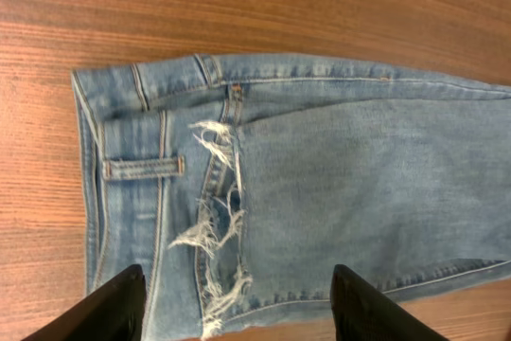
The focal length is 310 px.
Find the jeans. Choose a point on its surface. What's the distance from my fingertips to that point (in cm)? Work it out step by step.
Where the fingertips would meet: at (238, 280), depth ~ 9.5 cm
Jeans: at (281, 166), depth ~ 25.0 cm
Forward = object depth - fingertip depth = 25.0 - 9.5 = 15.5 cm
Right of the fingertips ~ 3.3 cm
Down from the fingertips ~ -3.8 cm
Distance = sqrt(forward**2 + right**2 + down**2) = sqrt(15.5**2 + 3.3**2 + (-3.8)**2) = 16.3 cm
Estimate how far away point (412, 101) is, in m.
0.284
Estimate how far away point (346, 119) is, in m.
0.261
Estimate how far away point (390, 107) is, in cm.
27.6
